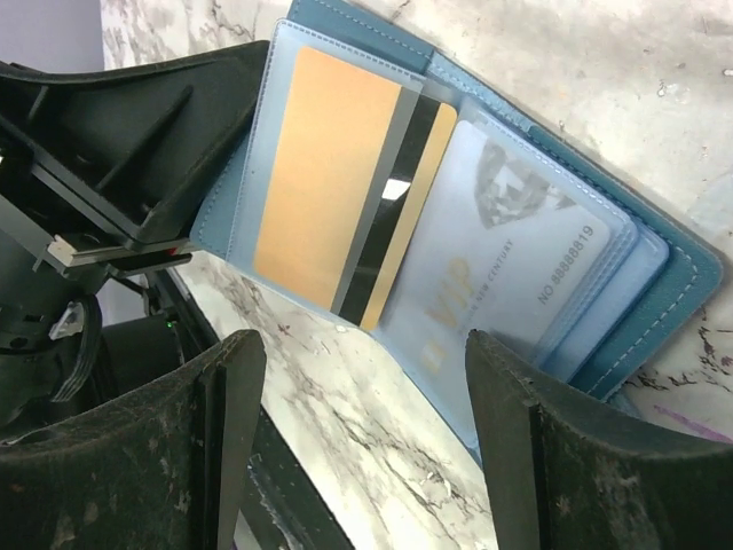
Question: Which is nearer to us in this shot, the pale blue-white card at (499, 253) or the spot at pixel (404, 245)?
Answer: The pale blue-white card at (499, 253).

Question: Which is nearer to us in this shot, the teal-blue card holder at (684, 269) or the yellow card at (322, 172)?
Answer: The teal-blue card holder.

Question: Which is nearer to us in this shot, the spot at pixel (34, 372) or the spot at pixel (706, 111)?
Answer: The spot at pixel (706, 111).

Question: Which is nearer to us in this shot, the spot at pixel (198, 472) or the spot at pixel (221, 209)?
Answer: The spot at pixel (198, 472).

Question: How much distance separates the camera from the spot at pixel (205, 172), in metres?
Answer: Around 0.177 m.

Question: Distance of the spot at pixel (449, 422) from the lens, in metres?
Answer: Around 0.166 m.

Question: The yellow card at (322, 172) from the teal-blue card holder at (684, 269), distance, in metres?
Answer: Around 0.108 m.

